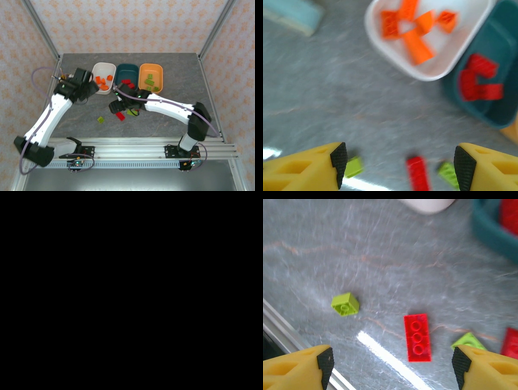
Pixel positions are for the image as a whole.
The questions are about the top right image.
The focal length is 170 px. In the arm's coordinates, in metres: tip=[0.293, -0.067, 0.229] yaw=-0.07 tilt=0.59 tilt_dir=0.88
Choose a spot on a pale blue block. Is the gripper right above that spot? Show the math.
Pale blue block: at (288, 10)
Spot straight below the gripper: (357, 111)
Gap right in the picture ≈ -0.094 m
Gap up in the picture ≈ 0.145 m
Picture right, in the arm's axes = (cos(yaw), sin(yaw)) = (cos(-0.07), sin(-0.07)) = (0.998, -0.070)
Picture up, in the arm's axes = (-sin(yaw), cos(yaw)) = (0.070, 0.998)
Move = gap right · picture right + gap up · picture up = -0.094 · (0.998, -0.070) + 0.145 · (0.070, 0.998) = (-0.084, 0.151) m
New position = tip + move = (0.293, -0.067) + (-0.084, 0.151) = (0.209, 0.084) m
Length of the move = √((-0.084)² + 0.151²) = 0.173 m
Lined up (within 0.02 m)? 0.173 ≥ 0.02, so no
